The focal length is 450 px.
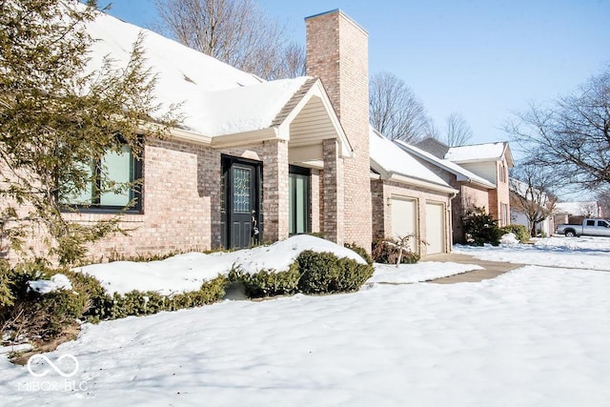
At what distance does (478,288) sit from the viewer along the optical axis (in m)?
8.49

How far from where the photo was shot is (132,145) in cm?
538

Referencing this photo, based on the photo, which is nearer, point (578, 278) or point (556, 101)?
point (578, 278)

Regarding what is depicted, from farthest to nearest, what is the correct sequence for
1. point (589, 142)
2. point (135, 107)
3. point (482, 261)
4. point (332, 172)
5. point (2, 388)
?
1. point (589, 142)
2. point (482, 261)
3. point (332, 172)
4. point (135, 107)
5. point (2, 388)

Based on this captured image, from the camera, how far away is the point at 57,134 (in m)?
4.34

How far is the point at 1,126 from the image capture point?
13.3ft

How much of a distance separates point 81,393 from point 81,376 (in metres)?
0.43

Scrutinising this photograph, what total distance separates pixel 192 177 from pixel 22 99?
516 cm

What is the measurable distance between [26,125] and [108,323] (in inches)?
104

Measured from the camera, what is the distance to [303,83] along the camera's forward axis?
10.2 metres

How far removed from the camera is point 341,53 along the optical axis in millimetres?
12727

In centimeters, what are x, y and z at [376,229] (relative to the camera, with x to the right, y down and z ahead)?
(231, 84, 1467)

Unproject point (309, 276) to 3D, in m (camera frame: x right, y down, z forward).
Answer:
(0.07, 1.28, 7.88)

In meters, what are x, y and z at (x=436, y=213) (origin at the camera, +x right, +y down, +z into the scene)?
(5.57, 0.40, 19.19)

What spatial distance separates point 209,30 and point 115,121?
2190cm

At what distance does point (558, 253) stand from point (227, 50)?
63.8 ft

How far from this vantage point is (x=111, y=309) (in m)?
5.74

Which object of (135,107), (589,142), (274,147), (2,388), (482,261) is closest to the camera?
(2,388)

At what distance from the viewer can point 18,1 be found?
4.46 metres

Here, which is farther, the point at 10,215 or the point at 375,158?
the point at 375,158

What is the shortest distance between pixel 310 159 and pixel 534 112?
15.9 m

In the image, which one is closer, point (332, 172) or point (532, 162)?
point (332, 172)

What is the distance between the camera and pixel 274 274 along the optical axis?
7.34 metres
